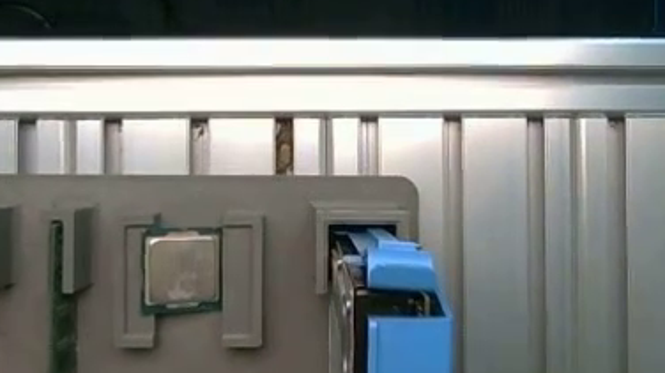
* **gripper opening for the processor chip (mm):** 33
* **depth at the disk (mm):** 169
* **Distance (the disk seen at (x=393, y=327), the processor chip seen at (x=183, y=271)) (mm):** 164
